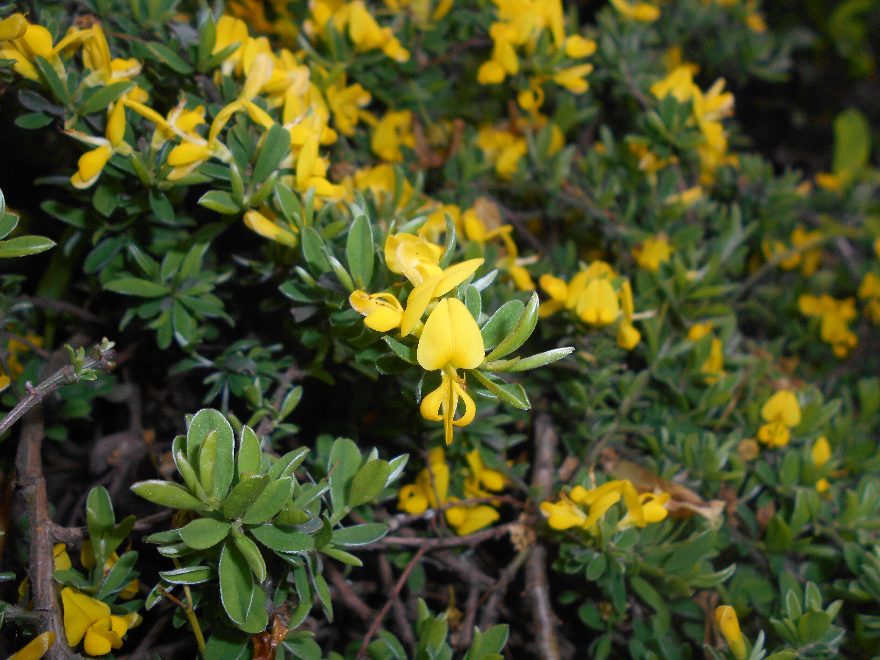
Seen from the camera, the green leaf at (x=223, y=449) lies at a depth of 4 inches.
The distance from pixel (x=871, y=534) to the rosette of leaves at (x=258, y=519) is 5 inches.
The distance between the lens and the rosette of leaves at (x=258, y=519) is 4 inches.
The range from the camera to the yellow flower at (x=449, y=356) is 4 inches.
